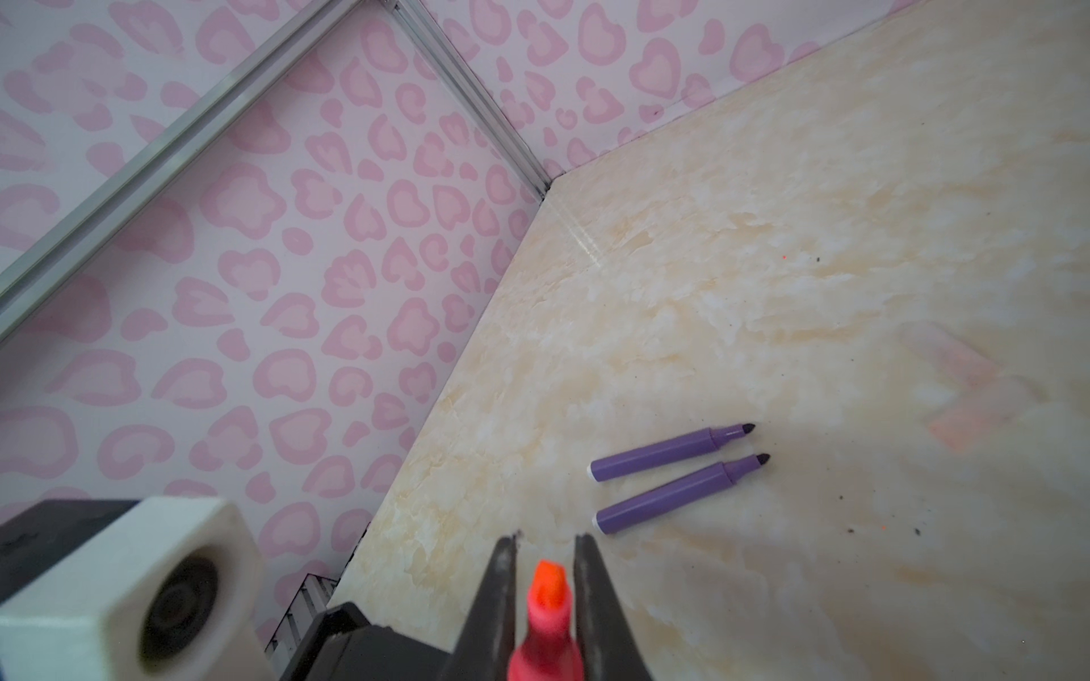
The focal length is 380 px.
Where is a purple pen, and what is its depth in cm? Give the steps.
Pixel: (721, 476)
Edge pixels: (595, 525), (769, 456)
Apparent size = √((769 - 595)² + (525 - 456)²) = 187 px
Actual size ≈ 12.0 cm
Depth = focal length × actual size / apparent size = 380 × 12.0 / 187 = 24.4 cm
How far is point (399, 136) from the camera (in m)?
0.612
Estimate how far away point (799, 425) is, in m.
0.231
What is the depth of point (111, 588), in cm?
7.0
